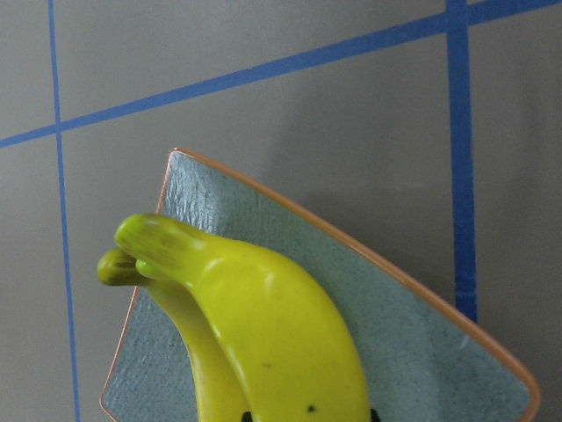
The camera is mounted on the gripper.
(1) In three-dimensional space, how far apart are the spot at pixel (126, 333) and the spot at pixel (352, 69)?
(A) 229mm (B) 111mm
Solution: A
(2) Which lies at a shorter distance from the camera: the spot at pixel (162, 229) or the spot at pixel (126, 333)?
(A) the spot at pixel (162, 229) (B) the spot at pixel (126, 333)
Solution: A
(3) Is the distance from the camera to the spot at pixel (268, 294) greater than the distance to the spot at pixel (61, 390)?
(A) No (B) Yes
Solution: A
